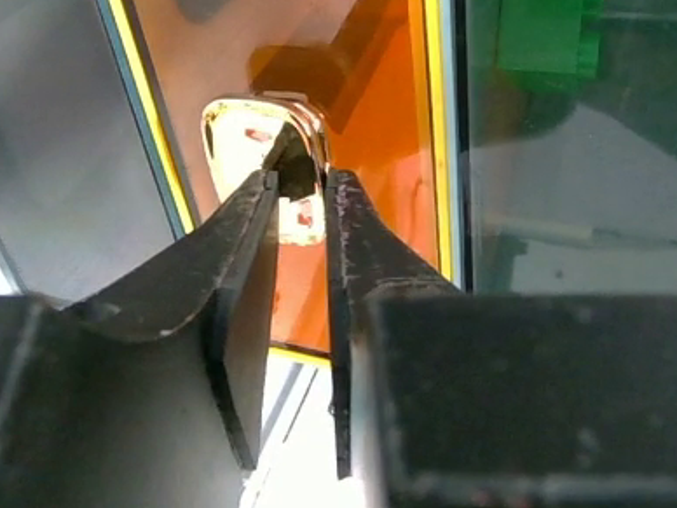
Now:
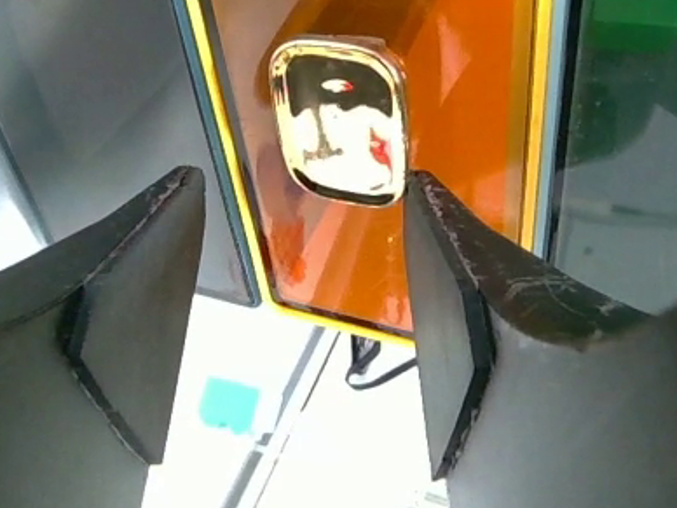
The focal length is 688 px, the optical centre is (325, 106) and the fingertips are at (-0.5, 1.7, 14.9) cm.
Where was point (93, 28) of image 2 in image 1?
[51, 88]
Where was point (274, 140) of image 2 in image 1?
[211, 186]
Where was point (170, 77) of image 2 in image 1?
[122, 130]
